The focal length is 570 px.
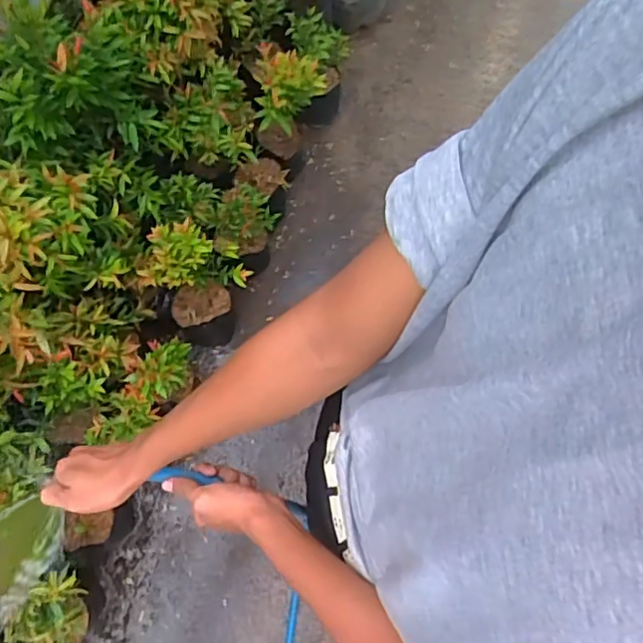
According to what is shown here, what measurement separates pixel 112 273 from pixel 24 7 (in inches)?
20.19

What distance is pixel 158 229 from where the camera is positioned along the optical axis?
4.329 feet

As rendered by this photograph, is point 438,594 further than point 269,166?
No

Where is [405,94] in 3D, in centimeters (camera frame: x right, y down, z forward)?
(26.3, -71.2, 179.4)

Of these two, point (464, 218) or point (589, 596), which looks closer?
point (589, 596)

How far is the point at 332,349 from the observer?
0.46 metres

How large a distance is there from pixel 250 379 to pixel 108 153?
3.362ft

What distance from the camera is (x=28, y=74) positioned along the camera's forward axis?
3.560 feet

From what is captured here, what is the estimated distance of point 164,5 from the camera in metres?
1.23

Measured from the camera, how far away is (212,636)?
1.36 m

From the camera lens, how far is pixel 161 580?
1402 millimetres

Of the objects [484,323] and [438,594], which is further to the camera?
[438,594]

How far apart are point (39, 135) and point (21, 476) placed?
0.71m

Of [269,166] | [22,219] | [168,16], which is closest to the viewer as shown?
[22,219]

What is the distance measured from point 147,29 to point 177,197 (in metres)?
0.37

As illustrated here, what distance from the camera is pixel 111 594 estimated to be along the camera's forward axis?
4.556 feet

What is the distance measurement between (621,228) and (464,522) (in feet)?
0.59

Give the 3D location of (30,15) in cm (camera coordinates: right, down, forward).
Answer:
(-51.8, -54.5, 102.1)

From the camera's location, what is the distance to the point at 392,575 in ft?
1.37

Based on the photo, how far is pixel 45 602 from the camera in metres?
1.13

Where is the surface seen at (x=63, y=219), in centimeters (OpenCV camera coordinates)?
(-51.2, -20.2, 113.7)

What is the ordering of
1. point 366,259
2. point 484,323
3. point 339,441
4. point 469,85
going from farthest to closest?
point 469,85 > point 339,441 > point 366,259 > point 484,323

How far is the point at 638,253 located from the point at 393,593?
0.30 m
